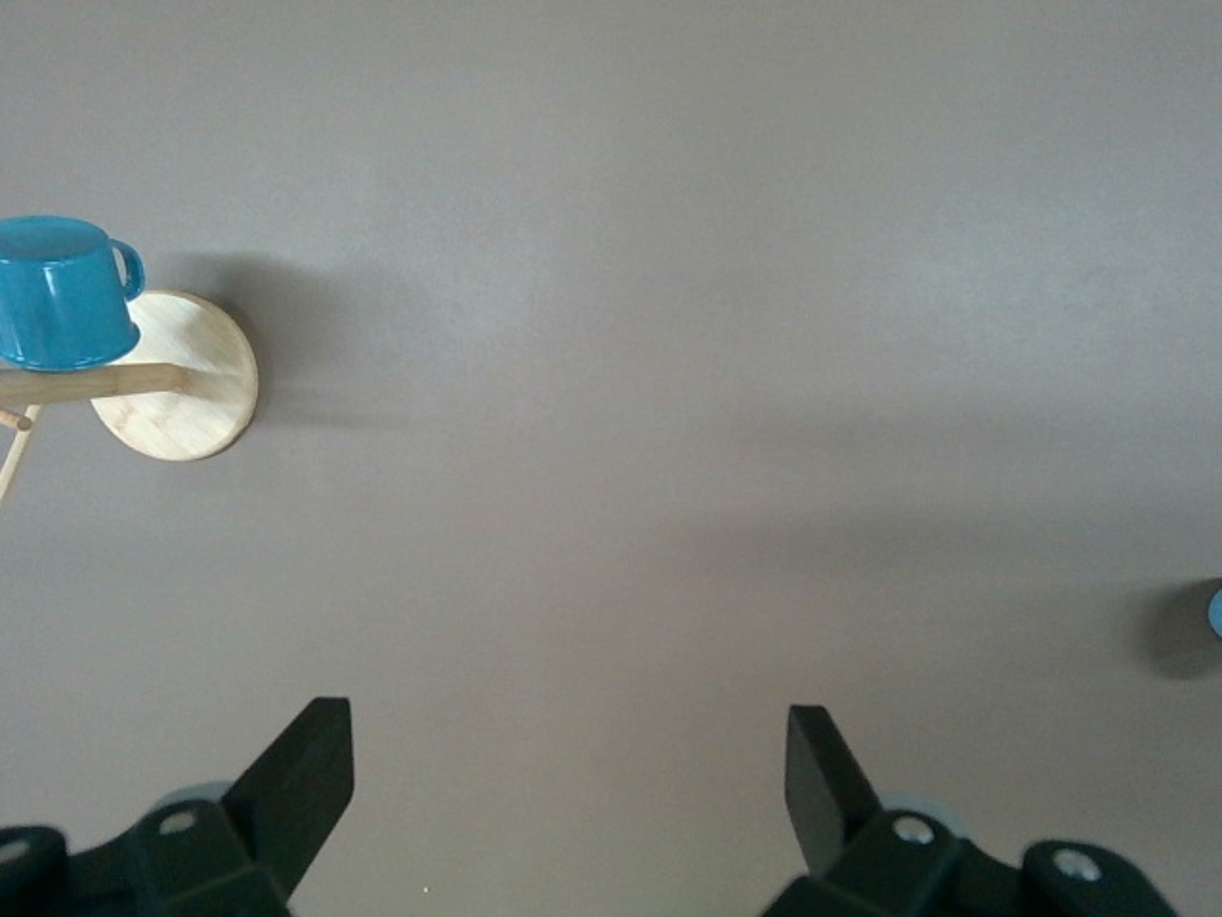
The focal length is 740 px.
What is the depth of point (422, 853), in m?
0.646
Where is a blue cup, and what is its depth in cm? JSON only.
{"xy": [65, 319], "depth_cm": 42.3}
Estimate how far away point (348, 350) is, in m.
0.572
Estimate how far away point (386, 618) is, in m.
0.609
